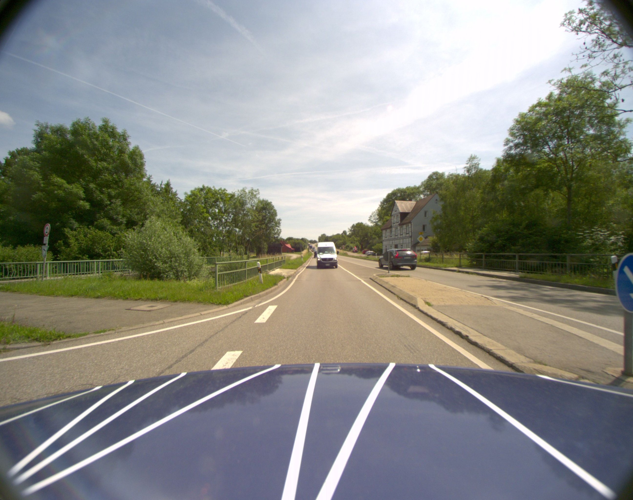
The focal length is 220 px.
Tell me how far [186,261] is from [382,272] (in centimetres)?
1281

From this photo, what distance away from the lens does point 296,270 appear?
720 inches

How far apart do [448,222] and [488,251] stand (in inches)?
597

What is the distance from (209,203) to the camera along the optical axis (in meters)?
33.8

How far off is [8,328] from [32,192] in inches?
988

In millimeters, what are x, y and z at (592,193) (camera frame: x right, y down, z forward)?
(23322, -4969, 18877)

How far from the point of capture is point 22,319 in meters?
5.42

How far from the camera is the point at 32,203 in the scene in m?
19.1

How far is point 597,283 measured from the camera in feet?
26.6

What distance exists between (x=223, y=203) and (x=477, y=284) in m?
36.8

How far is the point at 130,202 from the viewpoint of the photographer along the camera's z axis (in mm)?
23261

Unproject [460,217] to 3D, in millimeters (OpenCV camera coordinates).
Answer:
(16929, -4199, 26398)

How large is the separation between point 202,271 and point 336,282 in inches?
310

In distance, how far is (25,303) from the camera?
7.27m

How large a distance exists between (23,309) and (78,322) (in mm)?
3206

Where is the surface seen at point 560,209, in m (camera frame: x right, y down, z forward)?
(21.56, -3.77, 19.74)

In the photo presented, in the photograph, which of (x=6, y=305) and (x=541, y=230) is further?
(x=541, y=230)

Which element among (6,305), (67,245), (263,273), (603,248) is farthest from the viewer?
(67,245)

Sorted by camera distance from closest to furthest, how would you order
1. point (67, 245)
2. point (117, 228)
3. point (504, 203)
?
point (67, 245)
point (117, 228)
point (504, 203)

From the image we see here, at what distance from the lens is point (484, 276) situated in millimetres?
12179

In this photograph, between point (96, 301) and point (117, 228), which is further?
point (117, 228)

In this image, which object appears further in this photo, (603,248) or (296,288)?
(603,248)

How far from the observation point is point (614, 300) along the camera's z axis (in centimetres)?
214
